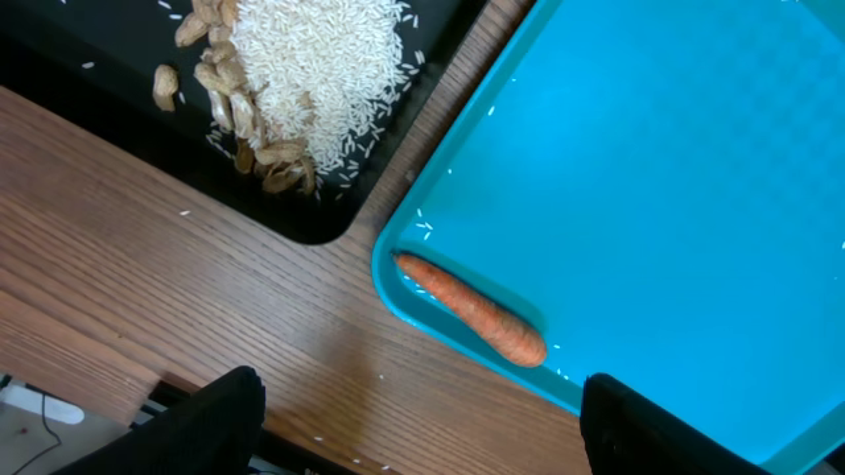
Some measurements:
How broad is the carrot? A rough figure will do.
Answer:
2 cm
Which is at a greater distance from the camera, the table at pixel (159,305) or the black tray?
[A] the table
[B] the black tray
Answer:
[A]
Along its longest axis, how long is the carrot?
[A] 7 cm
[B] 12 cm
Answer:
[B]
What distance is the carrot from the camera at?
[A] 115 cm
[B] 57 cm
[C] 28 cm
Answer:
[C]
